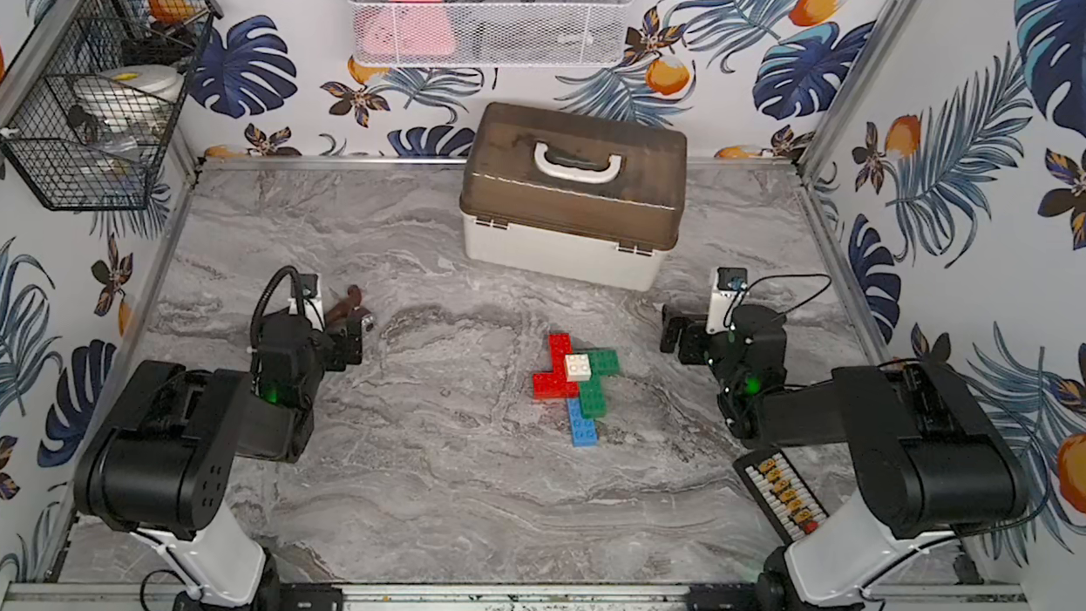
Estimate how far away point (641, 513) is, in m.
0.85
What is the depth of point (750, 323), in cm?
76.1
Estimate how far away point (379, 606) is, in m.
0.78
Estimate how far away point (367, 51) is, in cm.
92.4
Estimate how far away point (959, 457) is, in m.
0.48
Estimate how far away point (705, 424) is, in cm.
91.7
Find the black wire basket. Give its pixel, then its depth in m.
(86, 115), 0.844 m
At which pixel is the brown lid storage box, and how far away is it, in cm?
(546, 195), 92.8 cm
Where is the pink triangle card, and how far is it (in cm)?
(415, 22), 91.1 cm
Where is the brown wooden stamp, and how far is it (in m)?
(342, 310), 1.005 m
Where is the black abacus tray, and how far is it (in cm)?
(773, 478), 85.1 cm
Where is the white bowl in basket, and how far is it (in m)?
(119, 96), 0.811 m
